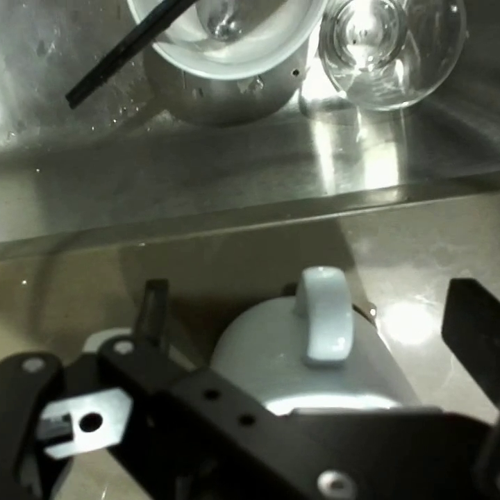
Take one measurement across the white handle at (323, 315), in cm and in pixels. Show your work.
True size: about 3.3 cm
Endpoints: (323, 267), (323, 362)
Size in the image = 362 - 267 = 95 px
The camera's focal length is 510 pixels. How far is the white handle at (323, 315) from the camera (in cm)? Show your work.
Distance from the camera = focal length * true size / size in the image = 510 * 3.3 / 95 = 17.7 cm
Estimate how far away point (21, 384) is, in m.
0.101
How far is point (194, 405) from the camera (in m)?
0.089
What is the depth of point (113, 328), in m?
0.227
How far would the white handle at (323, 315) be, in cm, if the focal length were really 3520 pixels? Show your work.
Distance from the camera = focal length * true size / size in the image = 3520 * 3.3 / 95 = 122.3 cm
